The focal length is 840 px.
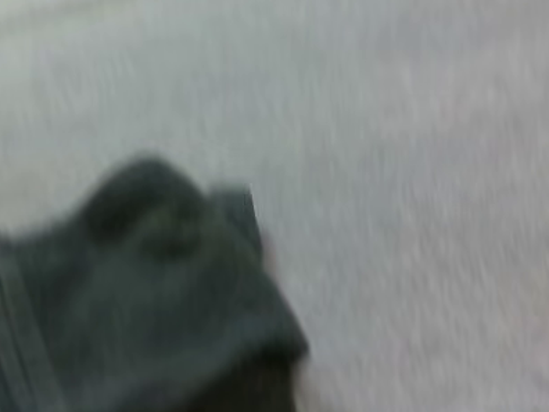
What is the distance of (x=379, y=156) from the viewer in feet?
1.412

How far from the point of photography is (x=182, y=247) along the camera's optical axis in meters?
0.383

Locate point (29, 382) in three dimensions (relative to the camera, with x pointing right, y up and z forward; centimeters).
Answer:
(-10.2, -7.4, 35.1)

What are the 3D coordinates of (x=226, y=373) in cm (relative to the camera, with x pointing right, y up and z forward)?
(-2.0, -6.9, 34.4)

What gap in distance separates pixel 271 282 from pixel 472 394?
95 millimetres

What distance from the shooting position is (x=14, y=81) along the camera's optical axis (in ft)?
1.611

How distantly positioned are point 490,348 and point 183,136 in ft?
0.633

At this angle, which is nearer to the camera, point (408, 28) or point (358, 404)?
point (358, 404)

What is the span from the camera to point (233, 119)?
17.89 inches

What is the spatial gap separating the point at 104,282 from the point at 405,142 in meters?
0.168

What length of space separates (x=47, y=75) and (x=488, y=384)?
0.989 ft

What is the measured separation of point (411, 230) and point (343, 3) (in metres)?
0.169

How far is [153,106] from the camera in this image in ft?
1.532

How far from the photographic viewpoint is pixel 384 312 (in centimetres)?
37.4

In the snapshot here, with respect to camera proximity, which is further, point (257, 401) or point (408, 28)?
point (408, 28)

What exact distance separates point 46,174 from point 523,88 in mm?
253

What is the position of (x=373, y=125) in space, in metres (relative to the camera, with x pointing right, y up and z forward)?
(0.052, 0.042, 0.444)

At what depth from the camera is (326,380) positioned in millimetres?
357

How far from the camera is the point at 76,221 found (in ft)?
1.307

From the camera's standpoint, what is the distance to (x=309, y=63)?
18.78 inches
